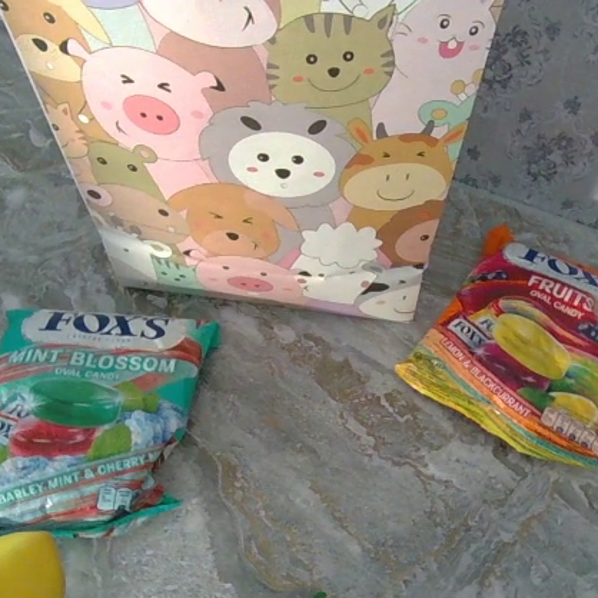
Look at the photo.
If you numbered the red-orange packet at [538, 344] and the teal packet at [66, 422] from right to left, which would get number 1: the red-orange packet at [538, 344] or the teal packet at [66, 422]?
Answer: the red-orange packet
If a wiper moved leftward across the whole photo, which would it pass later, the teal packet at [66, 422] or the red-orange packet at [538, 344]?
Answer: the teal packet
